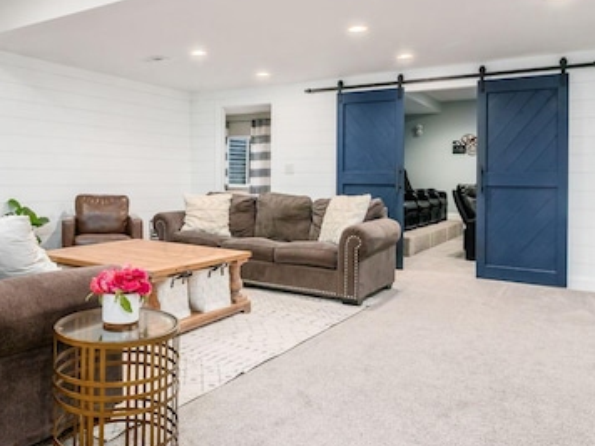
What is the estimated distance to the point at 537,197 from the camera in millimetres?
5647

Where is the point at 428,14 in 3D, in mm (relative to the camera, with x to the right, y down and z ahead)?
(1030, -1654, 4317)

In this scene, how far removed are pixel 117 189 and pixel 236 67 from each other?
7.07 ft

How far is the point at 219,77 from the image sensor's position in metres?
6.87

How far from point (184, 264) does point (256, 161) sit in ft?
19.6

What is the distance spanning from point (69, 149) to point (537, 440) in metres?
5.55

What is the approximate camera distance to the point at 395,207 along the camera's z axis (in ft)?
21.3

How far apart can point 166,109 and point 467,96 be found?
17.6 feet

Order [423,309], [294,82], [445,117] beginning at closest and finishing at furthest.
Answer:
1. [423,309]
2. [294,82]
3. [445,117]

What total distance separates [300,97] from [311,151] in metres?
0.75

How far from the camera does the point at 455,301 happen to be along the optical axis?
476 centimetres

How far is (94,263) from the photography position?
11.6 ft

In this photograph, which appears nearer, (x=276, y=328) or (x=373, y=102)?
(x=276, y=328)

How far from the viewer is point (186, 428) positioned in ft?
7.09

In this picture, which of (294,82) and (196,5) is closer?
(196,5)

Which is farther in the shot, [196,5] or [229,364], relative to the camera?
[196,5]

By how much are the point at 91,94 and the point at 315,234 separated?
3.32 m

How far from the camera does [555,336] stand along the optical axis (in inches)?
146

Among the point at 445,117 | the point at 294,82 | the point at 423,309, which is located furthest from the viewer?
the point at 445,117

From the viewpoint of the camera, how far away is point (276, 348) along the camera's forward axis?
3264 mm

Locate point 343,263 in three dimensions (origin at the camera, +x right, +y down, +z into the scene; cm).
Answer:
(38, 35, 451)

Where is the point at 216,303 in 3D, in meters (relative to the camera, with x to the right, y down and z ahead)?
(-0.62, 0.61, 3.93)

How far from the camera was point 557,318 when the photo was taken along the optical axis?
4235 mm
